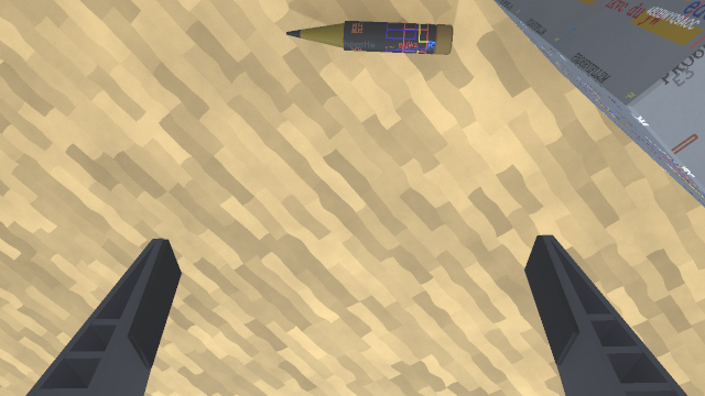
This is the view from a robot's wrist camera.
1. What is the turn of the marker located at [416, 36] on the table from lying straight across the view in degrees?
1°
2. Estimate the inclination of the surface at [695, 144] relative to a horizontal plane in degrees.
0°
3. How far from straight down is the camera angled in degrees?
30°
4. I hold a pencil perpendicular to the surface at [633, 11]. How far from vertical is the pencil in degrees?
90°
